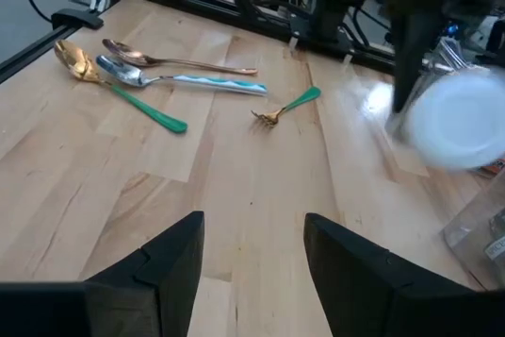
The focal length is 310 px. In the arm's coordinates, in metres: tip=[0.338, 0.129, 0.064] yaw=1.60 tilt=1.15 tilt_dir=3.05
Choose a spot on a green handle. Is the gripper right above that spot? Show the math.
Green handle: pixel (173, 124)
Where the gripper would land: (205, 315)
Offset right in the picture ≈ -0.040 m
Offset up in the picture ≈ 0.162 m
Picture right, in the arm's axes = (cos(yaw), sin(yaw)) = (cos(1.60), sin(1.60)) = (-0.029, 1.000)
Picture up, in the arm's axes = (-sin(yaw), cos(yaw)) = (-1.000, -0.029)
Move = offset right × picture right + offset up × picture up = -0.040 × (-0.029, 1.000) + 0.162 × (-1.000, -0.029) = (-0.161, -0.045) m
Target = tip + move = (0.338, 0.129) + (-0.161, -0.045) = (0.177, 0.084) m
Length of the move = √((-0.161)² + (-0.045)²) = 0.167 m
Lined up (within 0.02 m)? 0.167 ≥ 0.02, so no
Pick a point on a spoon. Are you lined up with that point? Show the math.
Spoon: pixel (73, 57)
Where the gripper would land: (205, 315)
Offset right in the picture ≈ -0.147 m
Offset up in the picture ≈ 0.219 m
Picture right, in the arm's axes = (cos(yaw), sin(yaw)) = (cos(1.60), sin(1.60)) = (-0.029, 1.000)
Picture up, in the arm's axes = (-sin(yaw), cos(yaw)) = (-1.000, -0.029)
Move = offset right × picture right + offset up × picture up = -0.147 × (-0.029, 1.000) + 0.219 × (-1.000, -0.029) = (-0.215, -0.153) m
Target = tip + move = (0.338, 0.129) + (-0.215, -0.153) = (0.123, -0.024) m
Length of the move = √((-0.215)² + (-0.153)²) = 0.264 m
Lined up (within 0.02 m)? 0.264 ≥ 0.02, so no
